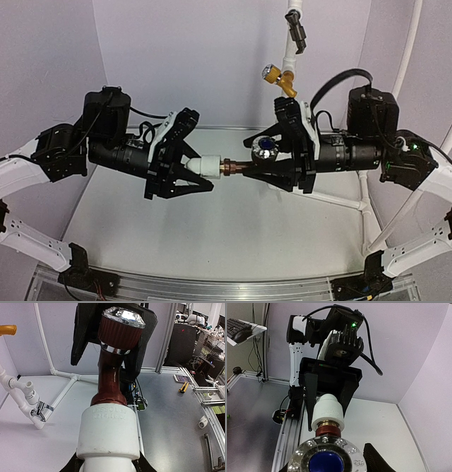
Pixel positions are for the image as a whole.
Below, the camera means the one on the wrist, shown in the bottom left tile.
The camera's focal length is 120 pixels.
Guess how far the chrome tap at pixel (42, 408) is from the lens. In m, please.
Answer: 0.368 m
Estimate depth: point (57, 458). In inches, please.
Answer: 14.9 in
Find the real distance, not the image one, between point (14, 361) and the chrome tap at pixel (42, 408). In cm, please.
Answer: 63.0 cm
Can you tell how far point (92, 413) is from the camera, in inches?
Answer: 2.6 in
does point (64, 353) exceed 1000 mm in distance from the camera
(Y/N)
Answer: N
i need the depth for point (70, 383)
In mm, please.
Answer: 666 mm
